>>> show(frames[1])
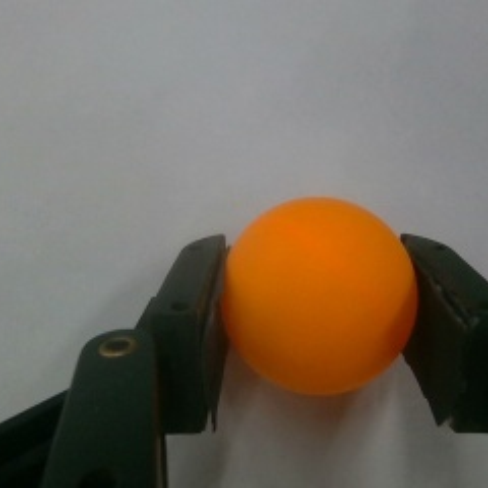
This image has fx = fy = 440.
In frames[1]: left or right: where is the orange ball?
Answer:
right
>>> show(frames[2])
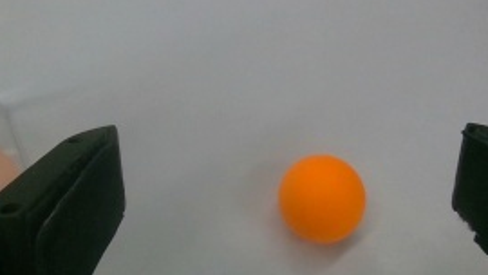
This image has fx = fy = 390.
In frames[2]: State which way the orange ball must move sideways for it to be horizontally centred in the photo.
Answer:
left
